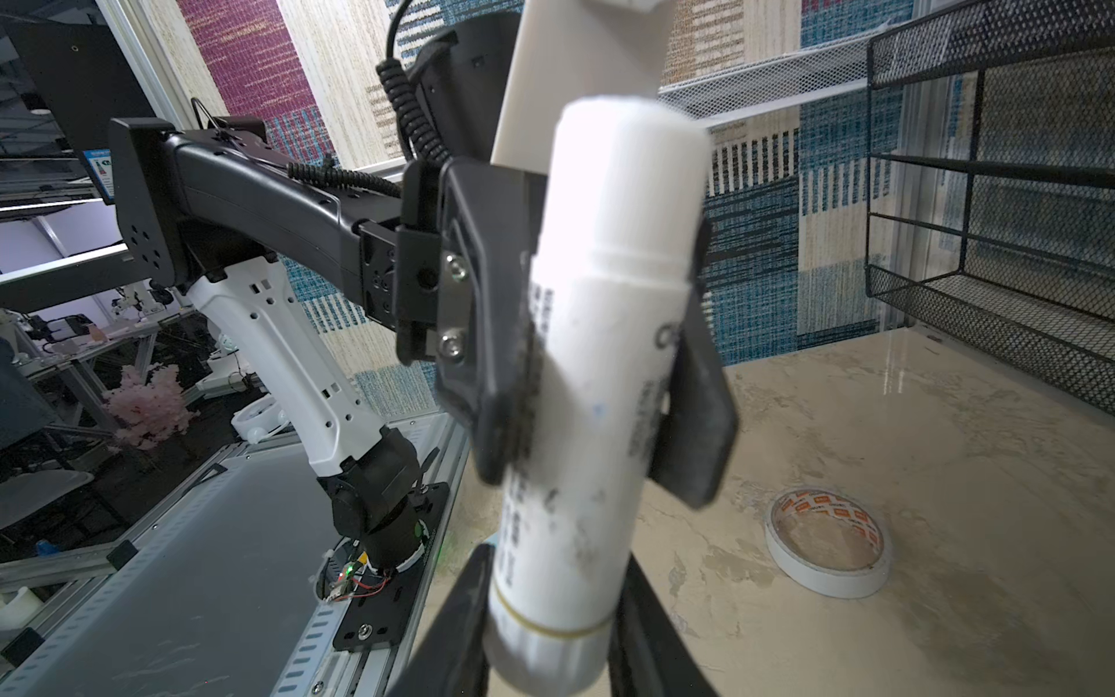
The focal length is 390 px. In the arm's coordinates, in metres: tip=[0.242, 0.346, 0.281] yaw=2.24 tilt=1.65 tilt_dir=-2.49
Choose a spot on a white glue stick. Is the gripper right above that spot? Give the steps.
White glue stick: pixel (629, 165)
Where the gripper would land: (547, 567)
Gap right in the picture: about 0.027 m
Gap up in the picture: about -0.015 m, after correcting for the viewing angle (in raw pixels, the point is above the landing spot)
Picture right, in the arm's axes = (cos(yaw), sin(yaw)) = (cos(2.24), sin(2.24)) = (-0.620, 0.784)
Picture up, in the arm's axes = (-sin(yaw), cos(yaw)) = (-0.784, -0.620)
Move = gap right * picture right + gap up * picture up = 0.027 * (-0.620, 0.784) + (-0.015) * (-0.784, -0.620) = (-0.005, 0.030) m
Target = tip + move = (0.242, 0.346) + (-0.005, 0.030) = (0.237, 0.376) m
Distance to move = sqrt((-0.005)^2 + 0.030^2) = 0.030 m
Lined up (within 0.02 m)? 0.030 >= 0.02, so no
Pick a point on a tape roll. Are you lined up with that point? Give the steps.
Tape roll: pixel (838, 584)
Where the gripper would land: (547, 567)
Gap right in the picture: about 0.182 m
Gap up in the picture: about 0.148 m, after correcting for the viewing angle (in raw pixels, the point is below the landing spot)
Picture right, in the arm's axes = (cos(yaw), sin(yaw)) = (cos(2.24), sin(2.24)) = (-0.620, 0.784)
Picture up, in the arm's axes = (-sin(yaw), cos(yaw)) = (-0.784, -0.620)
Move = gap right * picture right + gap up * picture up = 0.182 * (-0.620, 0.784) + 0.148 * (-0.784, -0.620) = (-0.229, 0.051) m
Target = tip + move = (0.242, 0.346) + (-0.229, 0.051) = (0.013, 0.397) m
Distance to move = sqrt((-0.229)^2 + 0.051^2) = 0.235 m
Lined up (within 0.02 m)? 0.235 >= 0.02, so no
